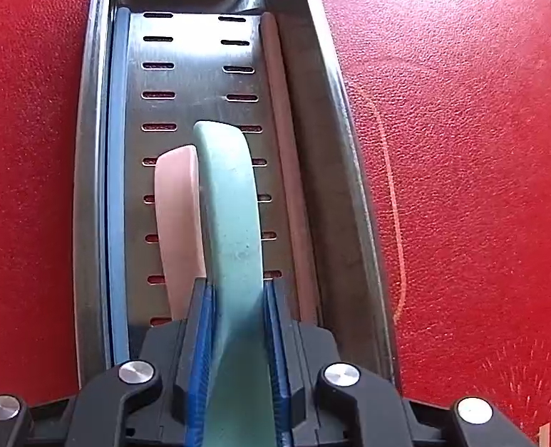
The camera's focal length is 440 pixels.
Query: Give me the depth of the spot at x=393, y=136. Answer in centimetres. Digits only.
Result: 21.2
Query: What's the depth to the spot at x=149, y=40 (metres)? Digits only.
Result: 0.187
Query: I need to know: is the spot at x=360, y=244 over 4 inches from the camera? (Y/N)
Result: Y
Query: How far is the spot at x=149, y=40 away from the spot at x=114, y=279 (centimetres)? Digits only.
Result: 11.2
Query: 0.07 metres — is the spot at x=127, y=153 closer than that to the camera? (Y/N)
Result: N
